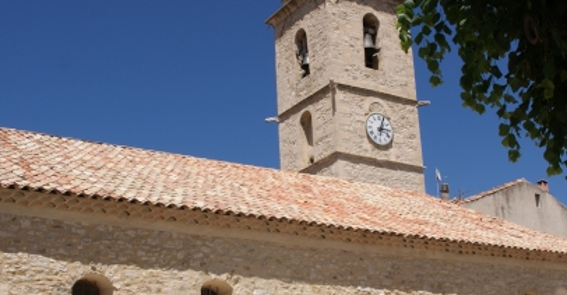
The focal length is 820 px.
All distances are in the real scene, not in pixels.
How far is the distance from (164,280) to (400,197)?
8761 mm

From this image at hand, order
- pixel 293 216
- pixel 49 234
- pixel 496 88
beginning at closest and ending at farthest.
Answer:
1. pixel 496 88
2. pixel 49 234
3. pixel 293 216

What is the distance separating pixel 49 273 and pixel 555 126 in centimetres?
783

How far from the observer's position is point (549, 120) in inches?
304

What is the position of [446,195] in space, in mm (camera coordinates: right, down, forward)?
(6211, 1812, 31007)

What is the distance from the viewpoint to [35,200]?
12268mm

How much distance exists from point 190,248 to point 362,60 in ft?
43.5

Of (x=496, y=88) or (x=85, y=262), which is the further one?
(x=85, y=262)

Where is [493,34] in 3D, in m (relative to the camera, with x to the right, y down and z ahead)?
(1.96, -1.05, 7.58)

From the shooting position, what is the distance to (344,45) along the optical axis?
82.7 ft

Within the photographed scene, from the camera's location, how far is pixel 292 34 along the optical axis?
88.9ft

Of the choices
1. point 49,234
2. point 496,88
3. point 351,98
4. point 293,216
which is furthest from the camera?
point 351,98

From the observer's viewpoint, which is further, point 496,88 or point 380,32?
point 380,32

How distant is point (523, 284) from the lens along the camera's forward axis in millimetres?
18132

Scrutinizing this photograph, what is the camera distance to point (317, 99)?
25195 mm

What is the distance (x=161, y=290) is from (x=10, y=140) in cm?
451

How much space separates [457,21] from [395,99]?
18.1 metres

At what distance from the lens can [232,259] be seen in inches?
552

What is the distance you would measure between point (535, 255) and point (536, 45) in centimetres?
1179

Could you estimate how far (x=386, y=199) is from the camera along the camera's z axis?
19673 millimetres

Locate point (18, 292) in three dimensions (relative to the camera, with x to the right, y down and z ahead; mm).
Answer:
(-3810, 2094, 11856)

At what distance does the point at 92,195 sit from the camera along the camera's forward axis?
41.5 ft
